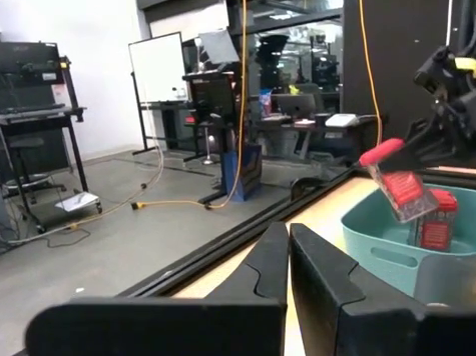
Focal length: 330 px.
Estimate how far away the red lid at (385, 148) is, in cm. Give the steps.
Physical span ≈ 4.9 cm
Edge pixels: (360, 163), (401, 140)
Span in pixels = √((401 − 360)² + (163 − 140)²) = 47 px
Distance from the camera = focal length × physical span / span in pixels = 330 × 4.9 / 47 = 34.4 cm
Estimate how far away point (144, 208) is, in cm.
330.0
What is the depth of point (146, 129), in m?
5.419
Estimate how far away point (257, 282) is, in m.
0.064
